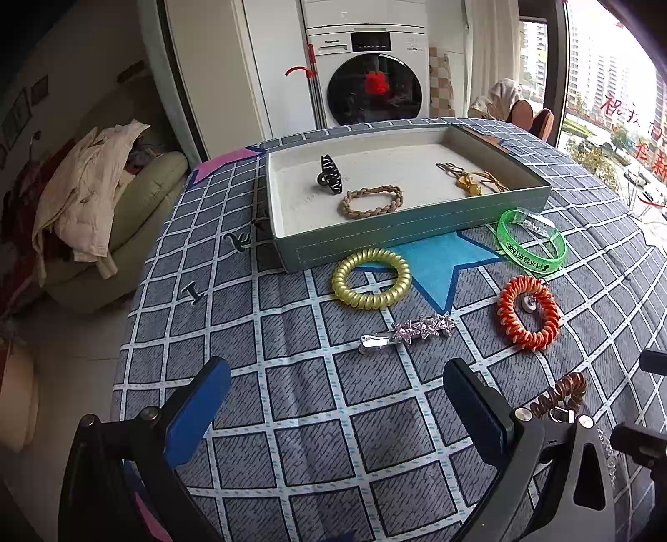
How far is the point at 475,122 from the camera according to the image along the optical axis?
43.6 centimetres

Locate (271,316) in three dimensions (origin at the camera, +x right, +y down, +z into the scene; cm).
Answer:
(-4.5, 2.2, 17.6)

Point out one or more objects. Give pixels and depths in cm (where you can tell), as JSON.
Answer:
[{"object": "green bangle", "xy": [532, 244]}, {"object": "orange coil tie", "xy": [527, 313]}, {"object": "grey-green tray", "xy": [417, 236], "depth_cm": 20.1}, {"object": "yellow coil tie", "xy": [371, 277]}, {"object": "braided brown band", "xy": [371, 202]}, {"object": "brown coil tie", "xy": [559, 396]}]

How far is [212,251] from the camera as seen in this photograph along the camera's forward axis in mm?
239

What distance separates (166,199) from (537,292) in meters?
1.00

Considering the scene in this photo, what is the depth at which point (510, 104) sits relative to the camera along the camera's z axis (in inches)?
27.34

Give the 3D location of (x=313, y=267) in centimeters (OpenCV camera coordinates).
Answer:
(-1.8, -1.4, 20.1)

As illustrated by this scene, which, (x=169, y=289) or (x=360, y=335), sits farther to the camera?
(x=169, y=289)

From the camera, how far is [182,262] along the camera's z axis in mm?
237

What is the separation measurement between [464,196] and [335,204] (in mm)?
139

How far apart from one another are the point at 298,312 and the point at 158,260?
19.9 centimetres

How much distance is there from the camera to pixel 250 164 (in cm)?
37.7

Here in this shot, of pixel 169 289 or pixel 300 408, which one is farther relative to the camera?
pixel 169 289

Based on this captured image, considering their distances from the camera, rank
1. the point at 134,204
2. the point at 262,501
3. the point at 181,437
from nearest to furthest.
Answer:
1. the point at 181,437
2. the point at 262,501
3. the point at 134,204

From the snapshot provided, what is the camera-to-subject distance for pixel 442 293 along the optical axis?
17.1cm

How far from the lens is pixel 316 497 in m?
0.10

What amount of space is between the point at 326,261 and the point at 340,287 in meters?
0.03

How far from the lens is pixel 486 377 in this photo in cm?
12.7
